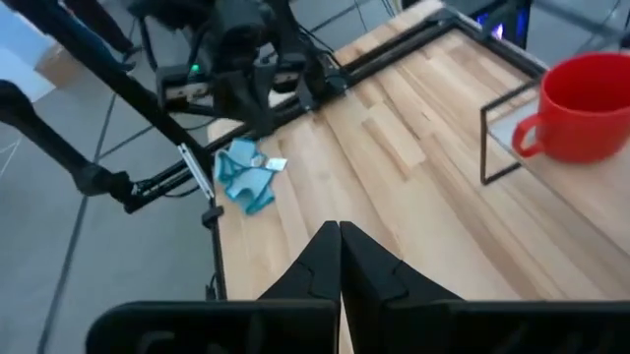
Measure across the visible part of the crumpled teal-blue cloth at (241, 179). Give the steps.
Real size ≈ 13.4 cm
Edge pixels: (226, 195), (265, 156)
Size in the image = √((265 - 226)² + (195 - 156)²) = 55 px
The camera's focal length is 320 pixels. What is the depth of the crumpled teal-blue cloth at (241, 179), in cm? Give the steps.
Depth = focal length · real size / size in the image = 320 · 13.4 / 55 = 78.0 cm
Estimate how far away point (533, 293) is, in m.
0.43
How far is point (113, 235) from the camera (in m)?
2.33
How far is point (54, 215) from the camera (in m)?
2.82
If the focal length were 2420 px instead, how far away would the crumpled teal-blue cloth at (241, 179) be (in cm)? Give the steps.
Depth = focal length · real size / size in the image = 2420 · 13.4 / 55 = 589.6 cm
